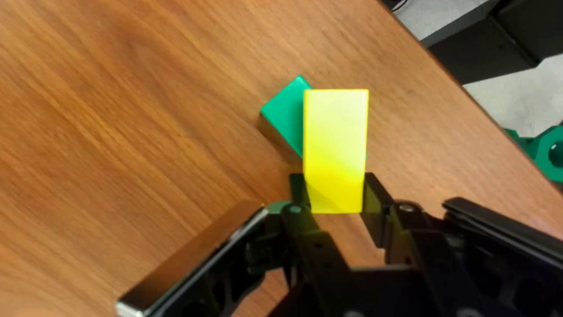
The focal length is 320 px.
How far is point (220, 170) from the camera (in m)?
0.206
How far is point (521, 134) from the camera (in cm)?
106.9
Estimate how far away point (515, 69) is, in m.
0.389
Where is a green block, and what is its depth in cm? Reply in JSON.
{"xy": [282, 110], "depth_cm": 17.7}
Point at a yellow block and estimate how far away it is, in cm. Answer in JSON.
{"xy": [335, 108], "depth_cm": 14.8}
